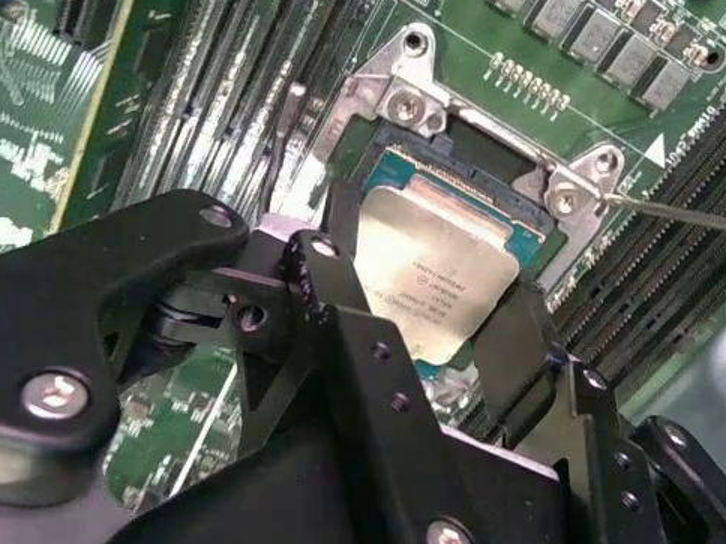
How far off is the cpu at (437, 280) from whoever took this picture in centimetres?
About 14.7 centimetres.
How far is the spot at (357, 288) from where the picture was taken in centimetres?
About 10.4 centimetres.
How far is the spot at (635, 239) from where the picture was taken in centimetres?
About 15.5 centimetres.
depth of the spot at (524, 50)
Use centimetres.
About 13.8 centimetres.
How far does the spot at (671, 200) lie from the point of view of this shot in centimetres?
About 15.1 centimetres.
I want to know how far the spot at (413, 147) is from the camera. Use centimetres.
About 14.6 centimetres.
